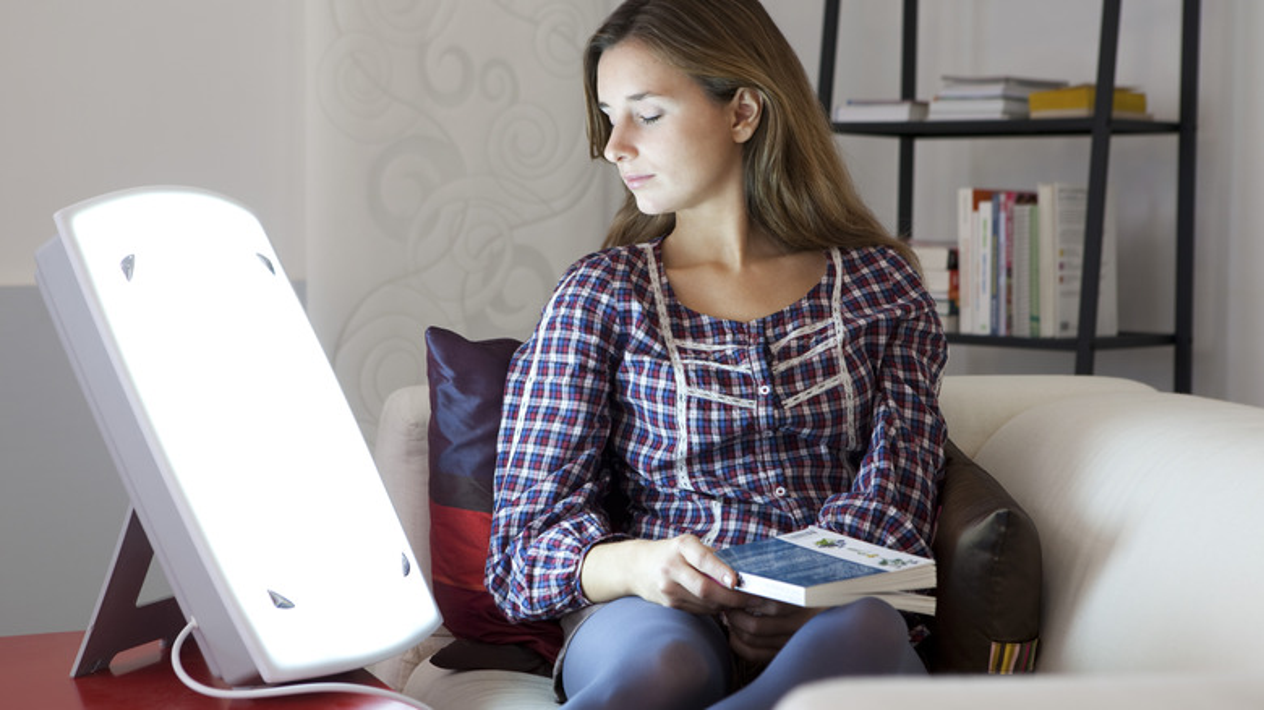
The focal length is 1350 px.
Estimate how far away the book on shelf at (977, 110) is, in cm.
271.7
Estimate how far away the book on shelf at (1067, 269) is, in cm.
268.8
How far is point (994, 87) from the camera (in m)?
2.705
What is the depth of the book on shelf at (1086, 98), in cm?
263.1
